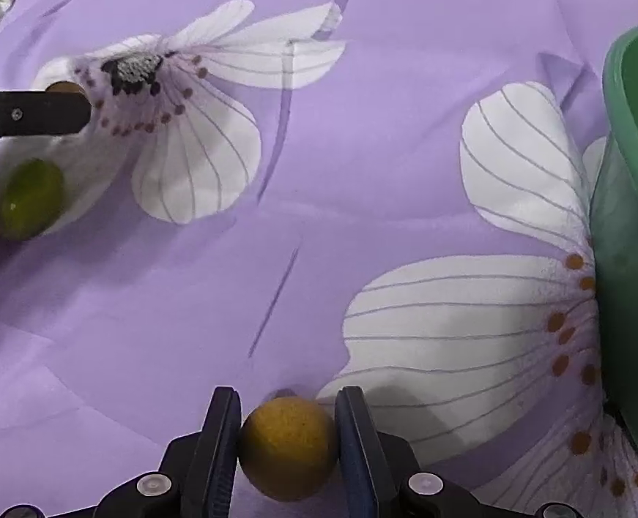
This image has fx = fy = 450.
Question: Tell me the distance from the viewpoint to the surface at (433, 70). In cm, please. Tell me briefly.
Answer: About 19.2cm.

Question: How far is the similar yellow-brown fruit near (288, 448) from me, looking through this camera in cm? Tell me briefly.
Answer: Around 10.0cm.

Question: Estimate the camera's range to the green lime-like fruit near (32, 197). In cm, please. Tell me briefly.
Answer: 19.0cm from the camera.

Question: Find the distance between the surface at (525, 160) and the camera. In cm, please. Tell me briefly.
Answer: Looks like 15.1cm.

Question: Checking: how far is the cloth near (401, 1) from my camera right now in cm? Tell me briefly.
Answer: Roughly 28.5cm from the viewpoint.

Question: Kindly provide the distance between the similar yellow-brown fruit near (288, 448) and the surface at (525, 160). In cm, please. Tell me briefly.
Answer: About 12.7cm.

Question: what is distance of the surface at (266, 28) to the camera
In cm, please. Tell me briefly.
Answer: Estimated at 28.1cm.

